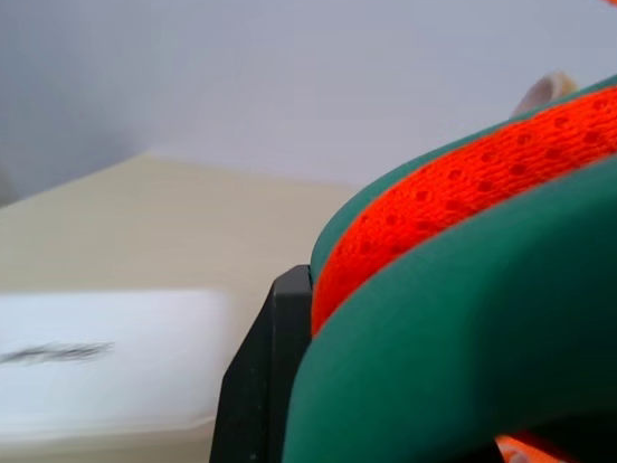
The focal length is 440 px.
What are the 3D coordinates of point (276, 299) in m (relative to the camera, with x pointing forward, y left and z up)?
(0.077, 0.006, -0.012)

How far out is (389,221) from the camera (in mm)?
68

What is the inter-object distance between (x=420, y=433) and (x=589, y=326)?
0.96 inches

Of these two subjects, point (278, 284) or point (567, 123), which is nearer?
point (567, 123)

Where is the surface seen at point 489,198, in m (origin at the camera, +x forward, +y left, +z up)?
(0.062, -0.025, 0.005)

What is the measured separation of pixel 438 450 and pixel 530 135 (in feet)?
0.146

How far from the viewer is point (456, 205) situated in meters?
0.064

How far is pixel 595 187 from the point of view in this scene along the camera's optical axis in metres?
0.054

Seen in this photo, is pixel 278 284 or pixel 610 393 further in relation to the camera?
pixel 278 284

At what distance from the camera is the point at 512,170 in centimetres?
6.2

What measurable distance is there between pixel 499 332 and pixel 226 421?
1.54 inches

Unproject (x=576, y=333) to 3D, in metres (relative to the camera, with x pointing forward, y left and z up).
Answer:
(0.055, -0.033, -0.013)

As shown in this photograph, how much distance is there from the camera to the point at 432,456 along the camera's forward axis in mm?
56

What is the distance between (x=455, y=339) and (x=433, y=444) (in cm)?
1.4

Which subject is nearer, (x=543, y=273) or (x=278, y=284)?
(x=543, y=273)

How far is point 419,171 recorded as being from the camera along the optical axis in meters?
0.071

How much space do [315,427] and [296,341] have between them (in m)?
0.014

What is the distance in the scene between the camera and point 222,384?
0.066 metres

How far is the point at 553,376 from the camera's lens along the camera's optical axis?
2.23 inches

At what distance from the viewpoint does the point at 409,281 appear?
0.196 ft
